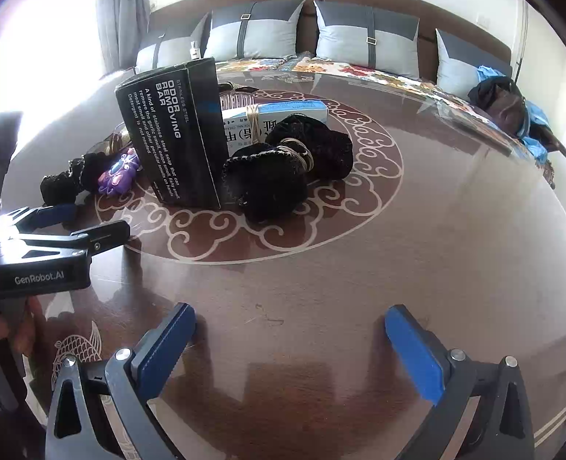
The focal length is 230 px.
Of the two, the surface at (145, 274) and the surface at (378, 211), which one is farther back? The surface at (378, 211).
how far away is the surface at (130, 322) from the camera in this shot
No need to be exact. 4 inches.
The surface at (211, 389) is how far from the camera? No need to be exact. 3 inches.
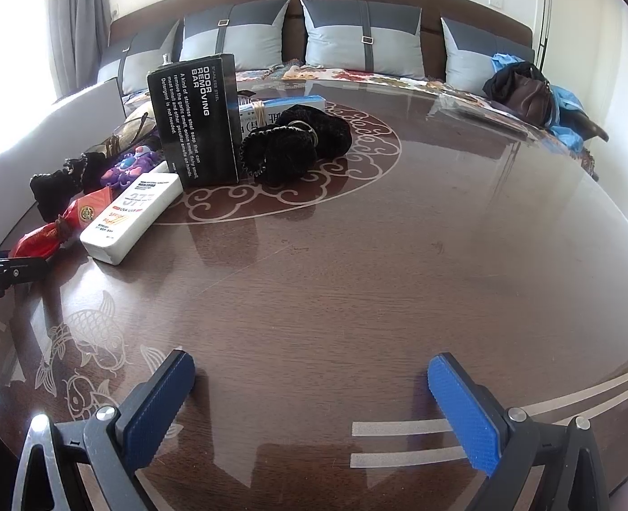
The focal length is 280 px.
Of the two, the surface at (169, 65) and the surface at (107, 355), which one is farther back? The surface at (169, 65).
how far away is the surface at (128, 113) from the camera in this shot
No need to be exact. 18 inches.
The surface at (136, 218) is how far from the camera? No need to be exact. 6 inches.
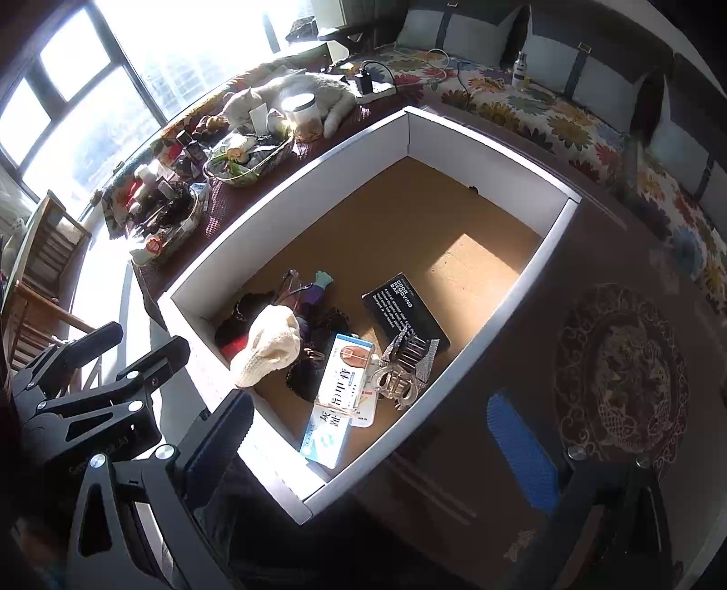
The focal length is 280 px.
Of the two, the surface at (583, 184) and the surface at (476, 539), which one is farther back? The surface at (583, 184).
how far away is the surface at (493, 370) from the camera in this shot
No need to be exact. 12 inches.
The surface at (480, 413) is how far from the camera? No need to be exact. 11 inches.
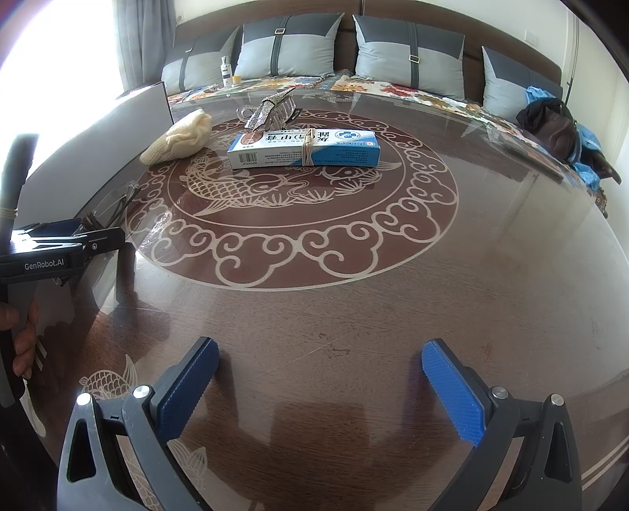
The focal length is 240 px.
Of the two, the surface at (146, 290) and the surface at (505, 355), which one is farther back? The surface at (146, 290).
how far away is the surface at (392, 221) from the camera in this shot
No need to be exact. 7 inches.
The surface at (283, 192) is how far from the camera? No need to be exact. 7 inches.
